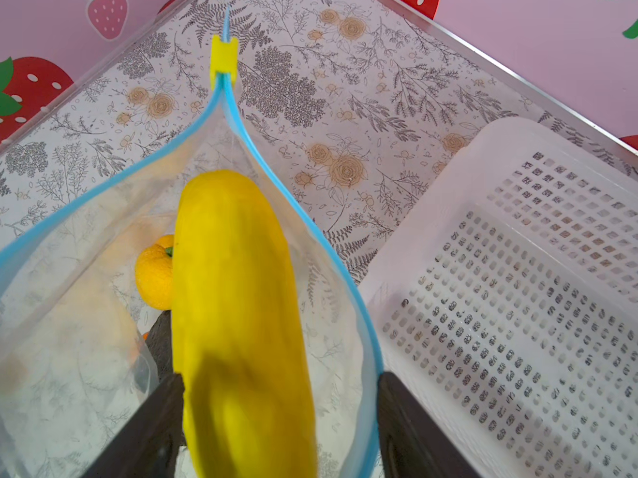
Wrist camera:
What move do the gripper fingers need, in their own frame, to reach the yellow vegetable at (238, 339)? Reply in plain English.
Approximately 1.2 centimetres to the left, 0.9 centimetres up and 1.1 centimetres forward.
How far to go forward till I'm level with the white perforated basket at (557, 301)? Tell me briefly.
20.8 centimetres forward.
Test item: indicate whether the yellow fruit at (154, 260) is located left or right of the gripper. Tell me briefly.
Hmm, left.
Give me the side offset to the white perforated basket, measured from the fingertips. Tell me briefly.
For the white perforated basket: 30.5 centimetres to the right.
How far ahead of your fingertips is the yellow fruit at (154, 260), counting only the way the gripper faces? Tell me briefly.
Around 17.9 centimetres forward.
